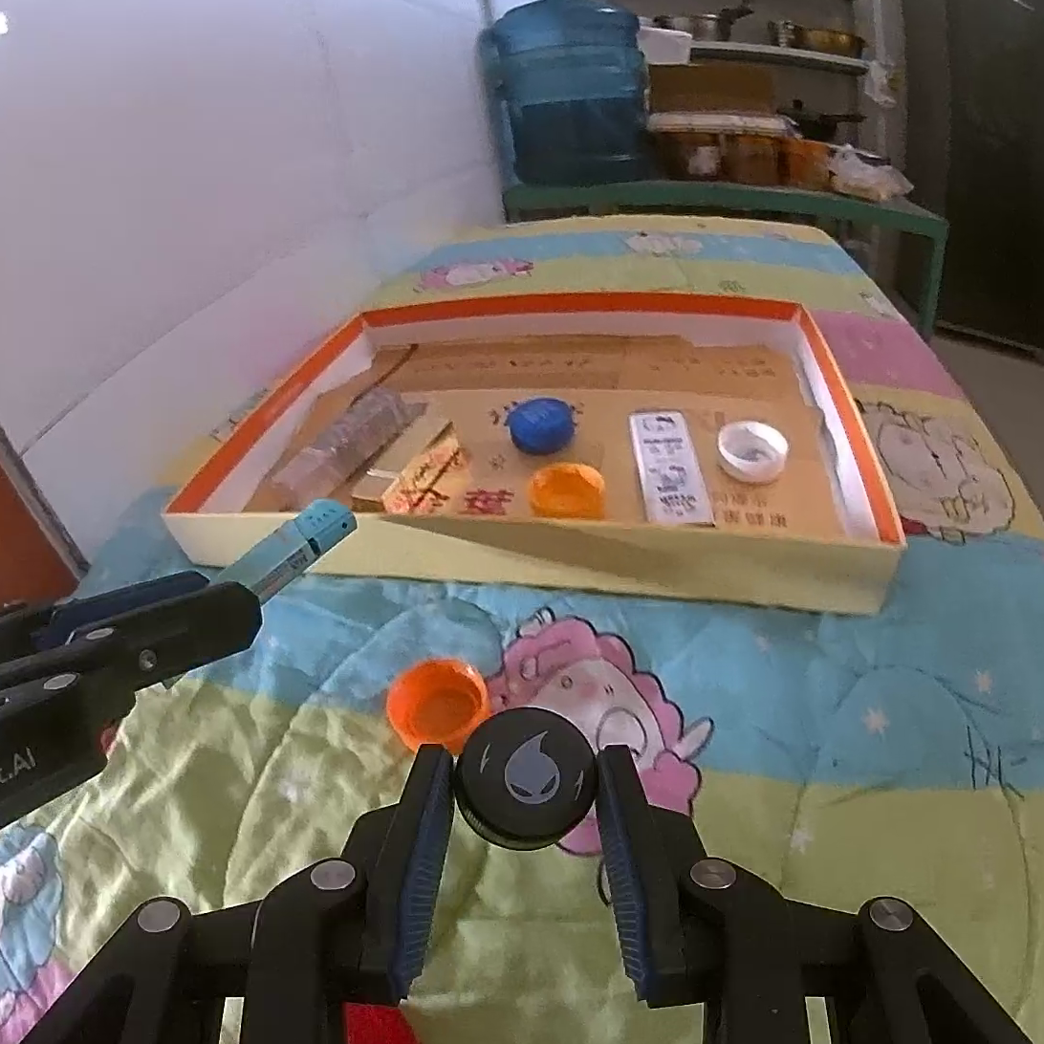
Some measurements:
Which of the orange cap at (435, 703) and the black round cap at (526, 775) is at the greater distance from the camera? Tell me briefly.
That would be the orange cap.

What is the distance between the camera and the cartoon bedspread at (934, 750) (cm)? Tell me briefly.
It's about 14.7 cm away.

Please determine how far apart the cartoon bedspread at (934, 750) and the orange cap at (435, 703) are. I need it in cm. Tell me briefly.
Just about 15.8 cm.

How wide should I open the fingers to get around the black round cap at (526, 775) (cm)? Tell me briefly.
About 2.9 cm across.

